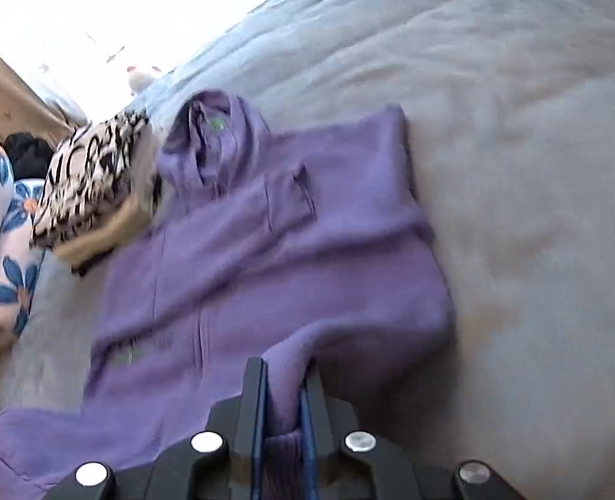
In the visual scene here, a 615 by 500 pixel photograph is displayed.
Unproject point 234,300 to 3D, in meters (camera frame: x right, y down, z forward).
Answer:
(-0.077, 0.053, 0.392)

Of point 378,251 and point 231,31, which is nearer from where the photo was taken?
point 378,251

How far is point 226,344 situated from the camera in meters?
0.356

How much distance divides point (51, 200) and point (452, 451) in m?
0.806

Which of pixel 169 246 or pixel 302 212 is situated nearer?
pixel 302 212

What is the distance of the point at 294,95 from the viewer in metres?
0.605

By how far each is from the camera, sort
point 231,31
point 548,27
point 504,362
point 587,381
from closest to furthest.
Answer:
point 587,381 → point 504,362 → point 548,27 → point 231,31

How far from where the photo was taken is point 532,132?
0.320m

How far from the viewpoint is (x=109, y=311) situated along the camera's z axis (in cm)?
52.1

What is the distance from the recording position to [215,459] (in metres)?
0.072

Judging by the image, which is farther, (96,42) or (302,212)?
(96,42)

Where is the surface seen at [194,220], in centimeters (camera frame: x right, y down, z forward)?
(-15.9, -4.3, 52.0)

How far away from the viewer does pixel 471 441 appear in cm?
21.2

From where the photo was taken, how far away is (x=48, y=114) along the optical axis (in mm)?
1283

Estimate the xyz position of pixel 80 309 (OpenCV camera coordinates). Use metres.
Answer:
(-0.445, 0.114, 0.641)

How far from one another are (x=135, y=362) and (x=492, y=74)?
573 millimetres

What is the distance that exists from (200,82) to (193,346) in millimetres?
778

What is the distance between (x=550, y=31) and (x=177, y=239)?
0.617 metres

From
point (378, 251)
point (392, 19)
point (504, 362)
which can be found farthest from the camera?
point (392, 19)

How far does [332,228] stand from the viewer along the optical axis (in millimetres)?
368

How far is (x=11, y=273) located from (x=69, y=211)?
46.7 cm

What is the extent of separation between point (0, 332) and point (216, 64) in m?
0.986

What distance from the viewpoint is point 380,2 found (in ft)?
2.140
